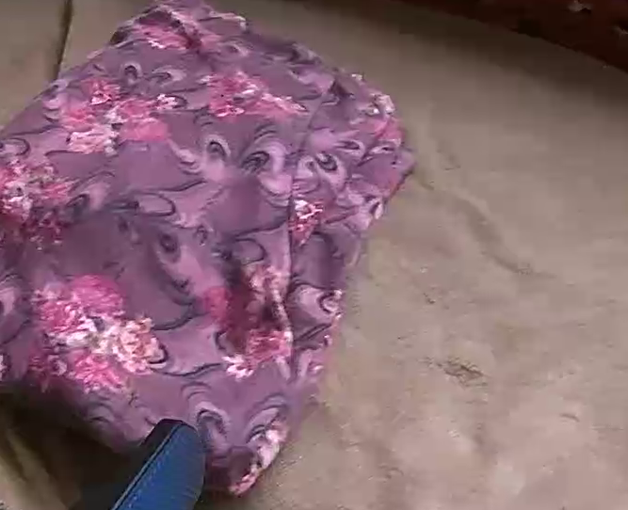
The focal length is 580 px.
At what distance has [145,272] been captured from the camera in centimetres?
24.8

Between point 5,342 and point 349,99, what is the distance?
0.787ft

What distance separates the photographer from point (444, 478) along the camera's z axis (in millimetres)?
210

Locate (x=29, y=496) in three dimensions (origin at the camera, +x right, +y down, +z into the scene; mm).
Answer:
(-119, 94, 200)

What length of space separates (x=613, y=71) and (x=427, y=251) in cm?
35.8

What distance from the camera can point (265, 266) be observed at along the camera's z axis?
9.96 inches

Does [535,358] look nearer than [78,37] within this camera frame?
Yes

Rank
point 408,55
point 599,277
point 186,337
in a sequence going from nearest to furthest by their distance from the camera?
point 186,337 < point 599,277 < point 408,55

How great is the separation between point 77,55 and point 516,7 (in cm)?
45.6

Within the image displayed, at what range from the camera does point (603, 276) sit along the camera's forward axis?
0.956 ft

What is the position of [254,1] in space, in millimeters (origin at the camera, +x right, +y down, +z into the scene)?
(-64, -236, 509)

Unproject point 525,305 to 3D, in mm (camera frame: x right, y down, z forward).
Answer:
(104, 25, 273)

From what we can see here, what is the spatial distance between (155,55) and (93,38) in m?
0.11

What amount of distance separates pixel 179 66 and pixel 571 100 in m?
0.31

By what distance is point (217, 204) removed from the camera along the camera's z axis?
0.890ft

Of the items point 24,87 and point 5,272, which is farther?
point 24,87

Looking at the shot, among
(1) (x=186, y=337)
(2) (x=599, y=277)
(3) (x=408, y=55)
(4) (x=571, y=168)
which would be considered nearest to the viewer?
(1) (x=186, y=337)

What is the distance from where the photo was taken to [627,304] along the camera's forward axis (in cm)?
27.7

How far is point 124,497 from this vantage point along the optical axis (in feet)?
0.28

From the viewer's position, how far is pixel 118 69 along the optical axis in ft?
1.11

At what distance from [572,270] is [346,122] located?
0.505 ft

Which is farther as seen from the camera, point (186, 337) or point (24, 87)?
point (24, 87)

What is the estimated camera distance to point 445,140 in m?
0.36
